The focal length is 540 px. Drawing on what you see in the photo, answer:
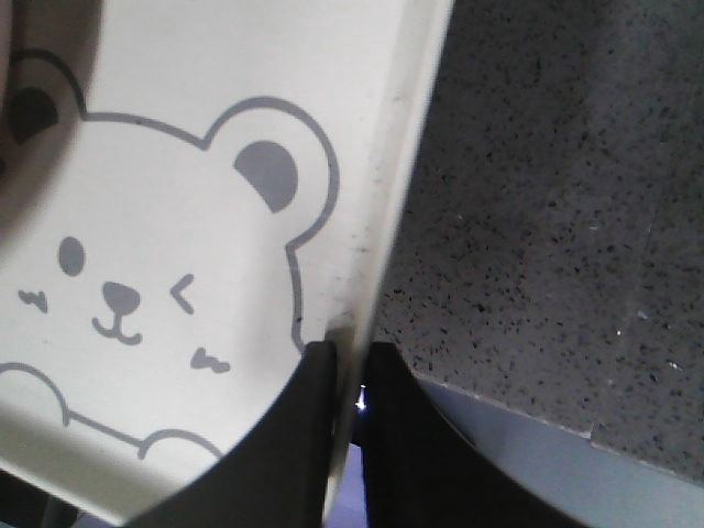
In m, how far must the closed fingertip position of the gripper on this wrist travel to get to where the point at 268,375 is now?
0.021

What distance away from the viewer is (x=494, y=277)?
0.712ft

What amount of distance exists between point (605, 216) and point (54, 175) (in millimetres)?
184

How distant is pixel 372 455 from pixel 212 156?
74 millimetres

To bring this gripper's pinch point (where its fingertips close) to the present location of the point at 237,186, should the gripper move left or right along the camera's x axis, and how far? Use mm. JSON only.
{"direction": "left", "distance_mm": 26}

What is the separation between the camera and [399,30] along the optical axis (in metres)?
0.113

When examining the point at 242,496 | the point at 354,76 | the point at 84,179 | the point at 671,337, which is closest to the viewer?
the point at 242,496

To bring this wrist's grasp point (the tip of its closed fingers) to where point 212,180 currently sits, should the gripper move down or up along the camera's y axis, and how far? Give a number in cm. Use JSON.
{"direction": "up", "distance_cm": 4.6}

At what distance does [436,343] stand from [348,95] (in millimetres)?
134

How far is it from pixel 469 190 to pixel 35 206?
15.2cm

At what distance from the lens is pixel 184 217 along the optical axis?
0.130 metres

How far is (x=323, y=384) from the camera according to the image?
0.095 metres

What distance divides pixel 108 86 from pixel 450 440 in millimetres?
113

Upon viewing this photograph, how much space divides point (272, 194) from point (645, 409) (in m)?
0.164

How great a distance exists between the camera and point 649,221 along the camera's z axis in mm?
202

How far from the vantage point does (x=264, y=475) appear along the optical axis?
69mm

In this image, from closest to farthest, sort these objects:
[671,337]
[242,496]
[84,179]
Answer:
[242,496]
[84,179]
[671,337]

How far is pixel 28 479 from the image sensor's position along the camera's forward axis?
0.144 metres

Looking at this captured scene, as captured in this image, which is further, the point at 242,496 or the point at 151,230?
the point at 151,230

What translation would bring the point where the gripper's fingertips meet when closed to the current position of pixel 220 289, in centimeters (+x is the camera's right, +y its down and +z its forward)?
(-3.1, -2.0, 0.8)

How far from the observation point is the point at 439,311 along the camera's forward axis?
222 millimetres

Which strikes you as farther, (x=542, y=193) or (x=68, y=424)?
(x=542, y=193)

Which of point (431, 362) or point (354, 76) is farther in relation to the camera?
point (431, 362)

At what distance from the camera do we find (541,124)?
0.215m

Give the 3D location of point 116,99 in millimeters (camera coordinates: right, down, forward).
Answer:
(-57, -36, 132)

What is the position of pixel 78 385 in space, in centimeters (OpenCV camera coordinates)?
(-7.3, 3.7, 14.6)

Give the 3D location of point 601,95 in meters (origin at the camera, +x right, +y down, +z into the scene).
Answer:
(0.095, -0.059, 0.210)
